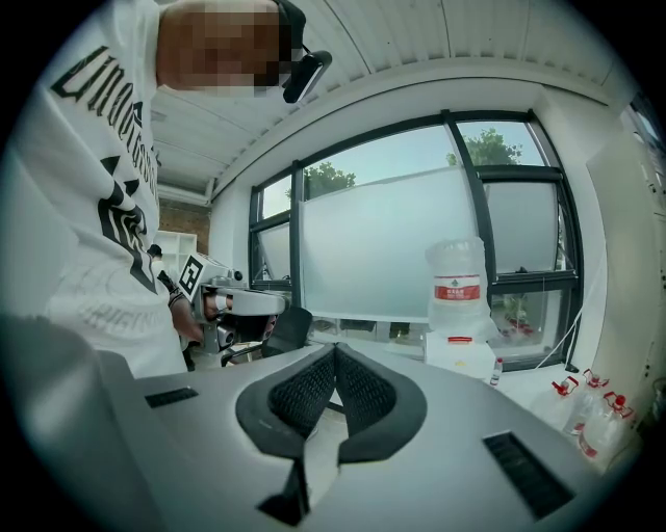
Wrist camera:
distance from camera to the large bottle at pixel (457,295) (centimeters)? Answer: 53.4
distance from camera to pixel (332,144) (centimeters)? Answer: 145.0
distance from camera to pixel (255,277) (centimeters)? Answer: 206.9
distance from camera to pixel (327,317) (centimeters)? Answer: 160.3
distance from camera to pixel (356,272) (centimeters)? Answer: 139.1
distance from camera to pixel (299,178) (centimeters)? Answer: 168.5
